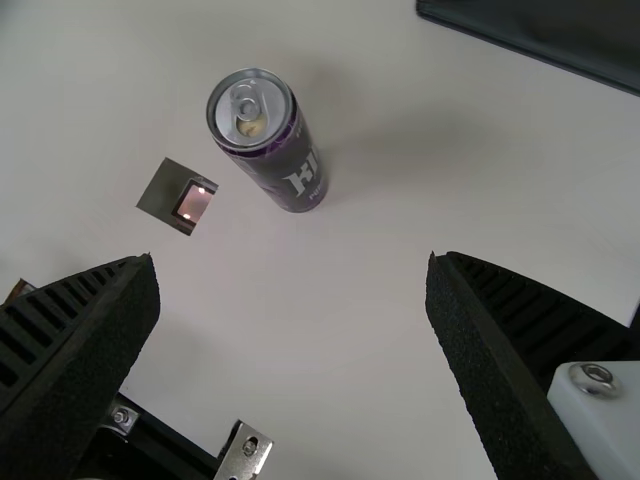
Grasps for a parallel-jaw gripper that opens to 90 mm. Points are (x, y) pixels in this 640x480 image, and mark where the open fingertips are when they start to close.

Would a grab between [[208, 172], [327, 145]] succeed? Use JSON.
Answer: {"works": true}

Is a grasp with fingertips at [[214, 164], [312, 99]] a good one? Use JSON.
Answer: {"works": true}

